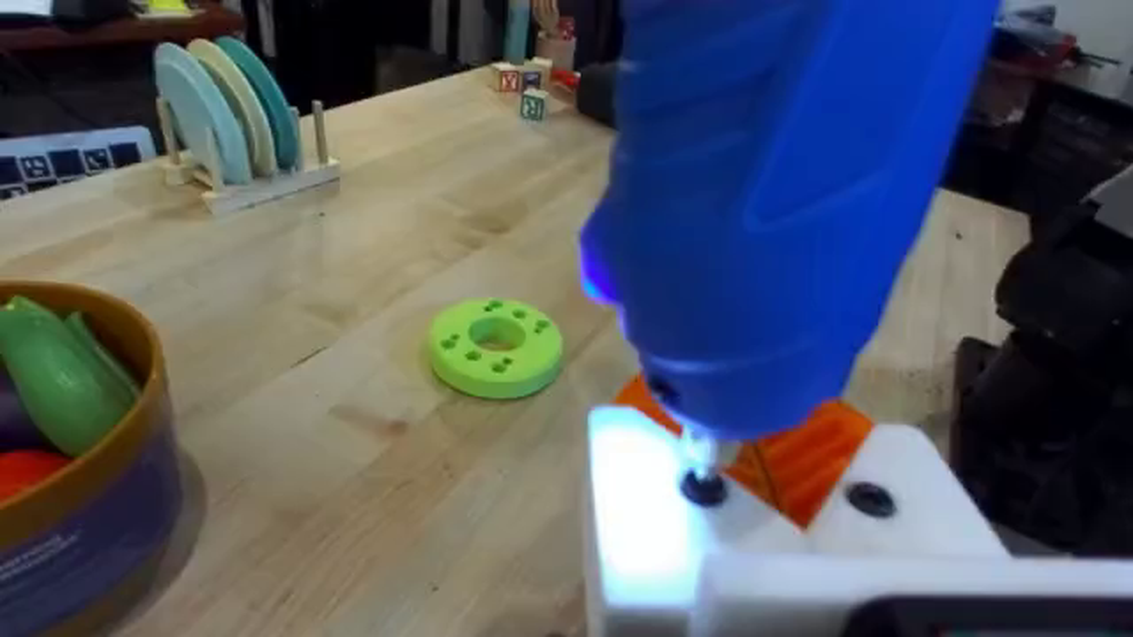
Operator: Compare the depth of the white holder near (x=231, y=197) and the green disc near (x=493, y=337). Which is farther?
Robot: the white holder
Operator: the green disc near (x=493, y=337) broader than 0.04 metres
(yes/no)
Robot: yes
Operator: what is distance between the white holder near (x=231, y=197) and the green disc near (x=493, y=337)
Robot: 27.2 centimetres
